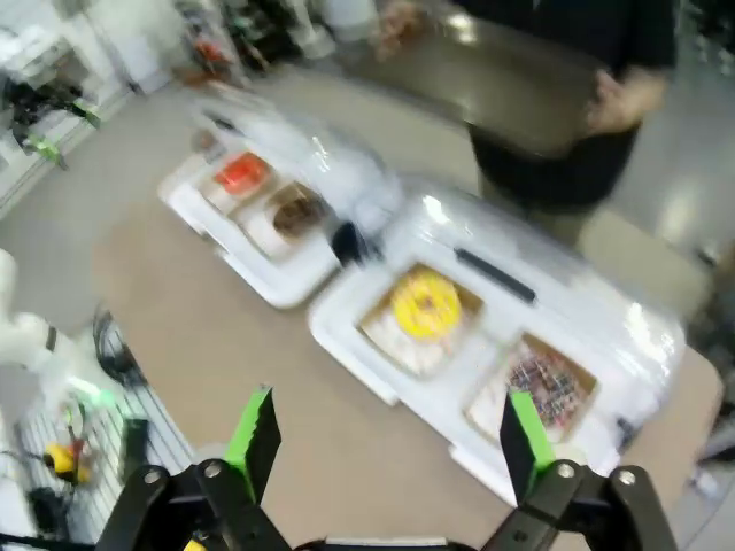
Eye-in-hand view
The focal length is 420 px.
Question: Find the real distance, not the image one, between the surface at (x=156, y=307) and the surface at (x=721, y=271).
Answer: 200.0 cm

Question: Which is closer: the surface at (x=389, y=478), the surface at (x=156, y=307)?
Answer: the surface at (x=389, y=478)

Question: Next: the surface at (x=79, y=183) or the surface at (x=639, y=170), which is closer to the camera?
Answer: the surface at (x=639, y=170)

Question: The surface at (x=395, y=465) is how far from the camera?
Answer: 50.2 cm

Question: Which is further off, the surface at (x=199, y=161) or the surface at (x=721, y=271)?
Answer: the surface at (x=721, y=271)

